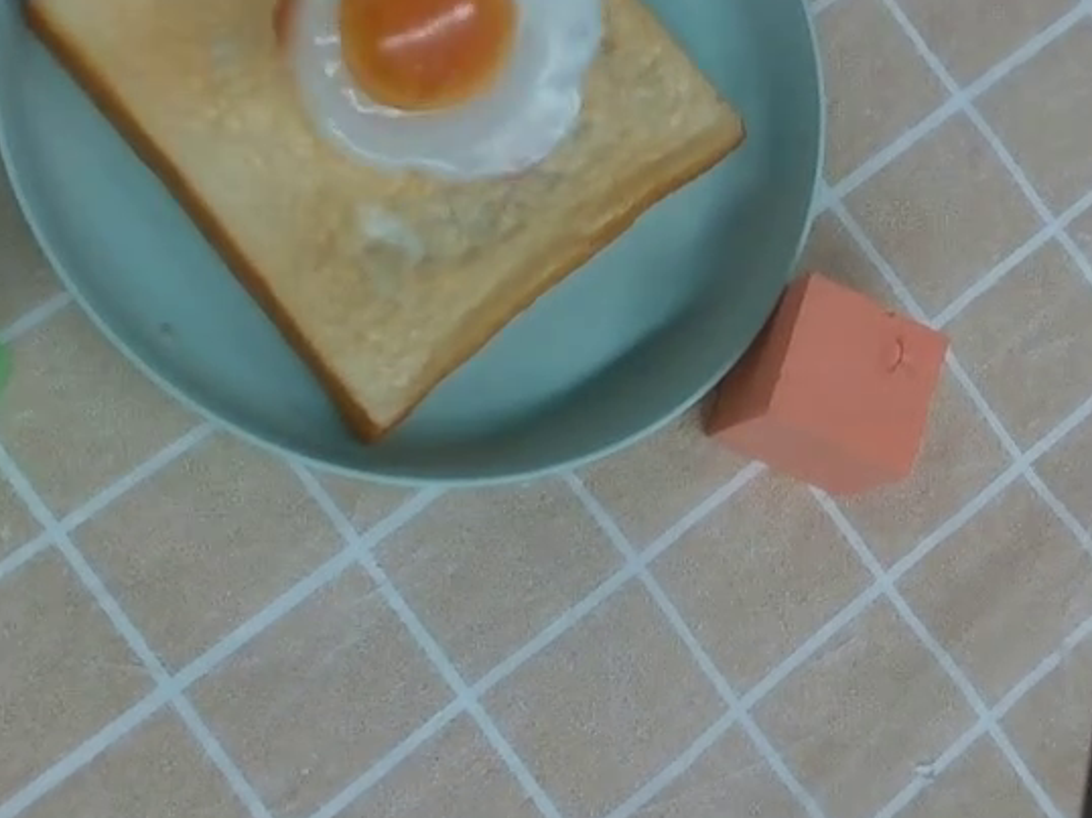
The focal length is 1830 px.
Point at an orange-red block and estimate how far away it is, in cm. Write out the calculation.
Pixel: (827, 386)
Endpoints: (790, 476), (874, 300)
Apparent size = √((874 - 790)² + (476 - 300)²) = 195 px
Actual size ≈ 4.4 cm
Depth = focal length · actual size / apparent size = 1830 · 4.4 / 195 = 41.3 cm
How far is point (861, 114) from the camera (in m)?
0.45
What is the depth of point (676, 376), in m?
0.41
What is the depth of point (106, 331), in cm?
36.6
